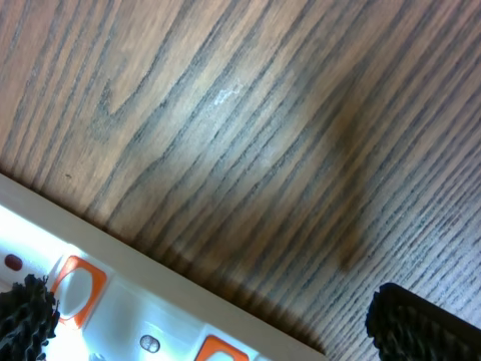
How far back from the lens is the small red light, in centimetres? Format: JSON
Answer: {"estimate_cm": 11.1}
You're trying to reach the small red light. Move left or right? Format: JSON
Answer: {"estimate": "left"}
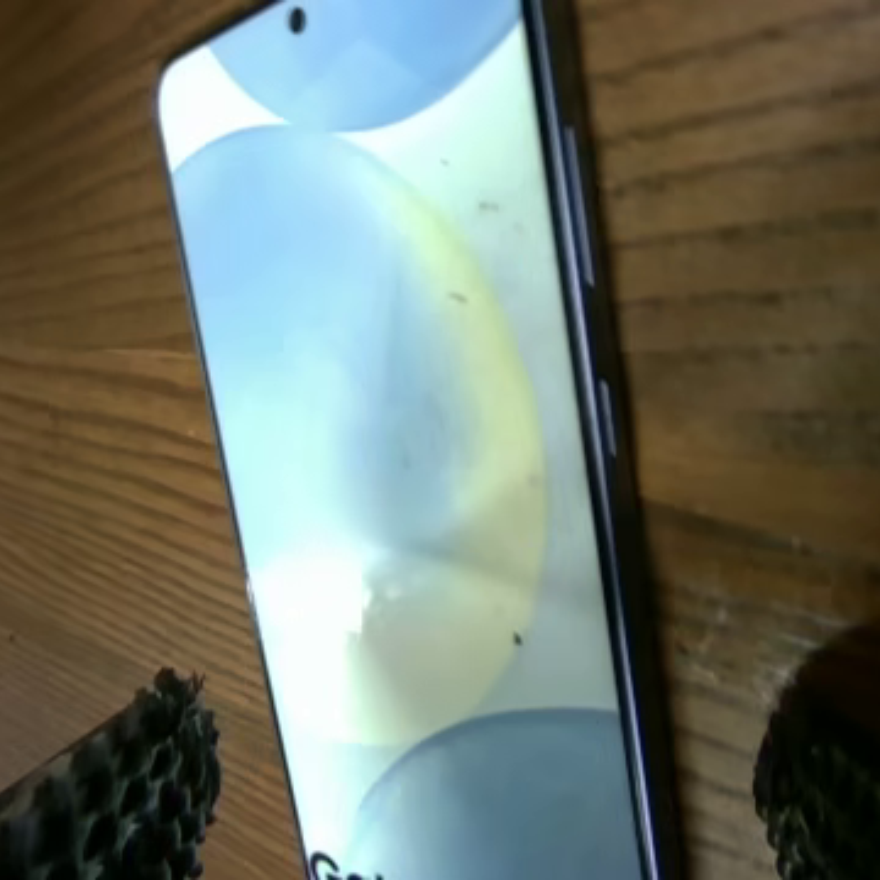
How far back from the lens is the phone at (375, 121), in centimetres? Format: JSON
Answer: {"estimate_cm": 11.0}
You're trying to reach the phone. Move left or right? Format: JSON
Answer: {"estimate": "left"}
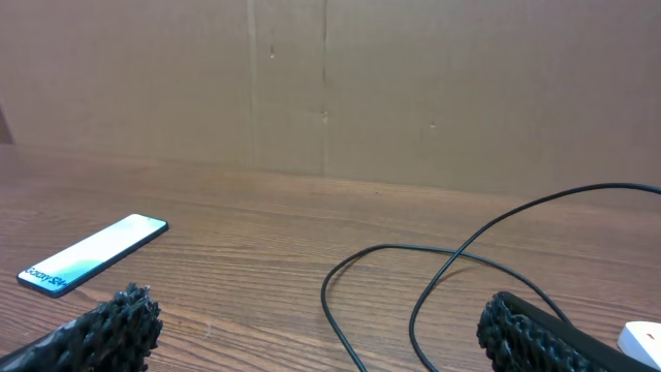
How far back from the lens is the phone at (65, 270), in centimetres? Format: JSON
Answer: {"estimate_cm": 38.4}
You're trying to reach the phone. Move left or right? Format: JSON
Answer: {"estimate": "left"}
